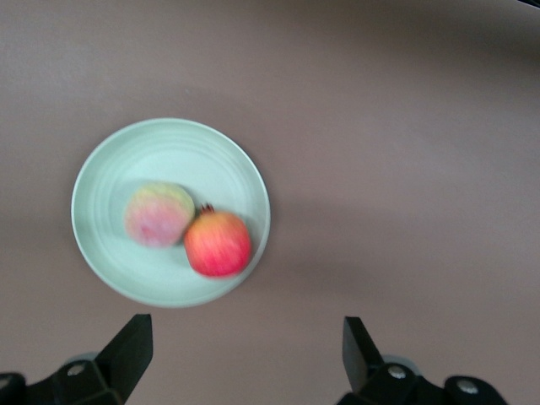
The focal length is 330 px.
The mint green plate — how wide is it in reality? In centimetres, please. approximately 22.8 cm
